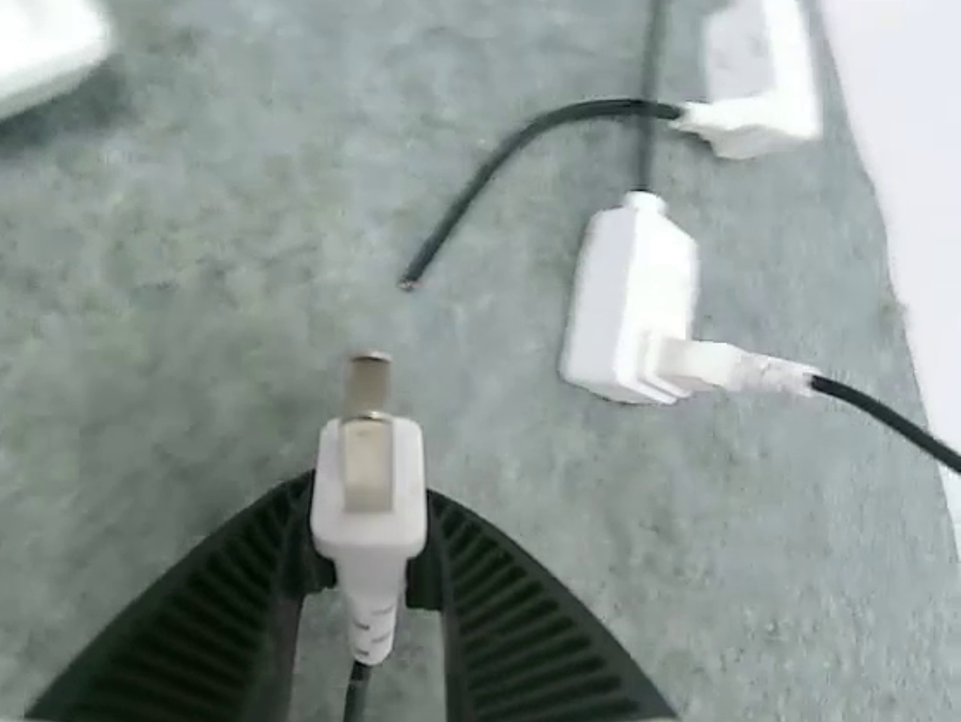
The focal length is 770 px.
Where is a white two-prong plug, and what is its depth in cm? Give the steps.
Pixel: (760, 111)
Edge pixels: (703, 57), (815, 90)
Size in the image = √((815 - 703)² + (90 - 57)²) = 117 px
Actual size ≈ 3.8 cm
Depth = focal length · actual size / size in the image = 770 · 3.8 / 117 = 25.0 cm
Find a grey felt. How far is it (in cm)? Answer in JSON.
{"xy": [124, 285], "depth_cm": 13.2}
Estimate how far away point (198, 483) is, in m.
0.138
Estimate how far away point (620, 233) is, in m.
0.203
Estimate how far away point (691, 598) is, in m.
0.242
